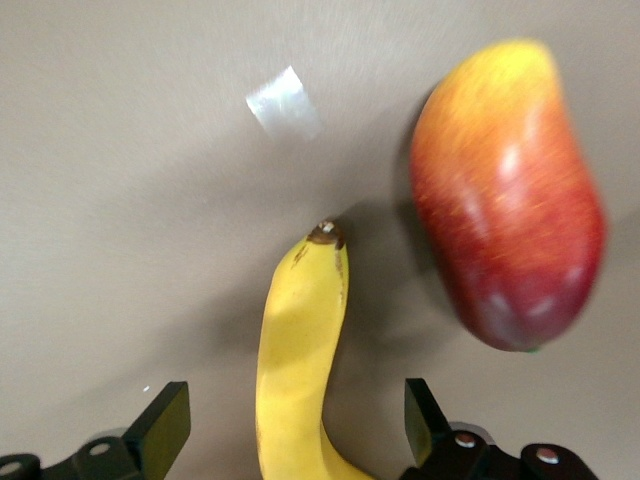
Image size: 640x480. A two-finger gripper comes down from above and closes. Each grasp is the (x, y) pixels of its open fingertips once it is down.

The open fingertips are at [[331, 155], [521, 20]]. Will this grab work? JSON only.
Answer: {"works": false, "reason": "slips"}

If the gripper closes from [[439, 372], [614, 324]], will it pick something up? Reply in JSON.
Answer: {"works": false, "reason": "slips"}

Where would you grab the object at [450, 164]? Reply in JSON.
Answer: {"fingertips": [[400, 244], [594, 172]]}

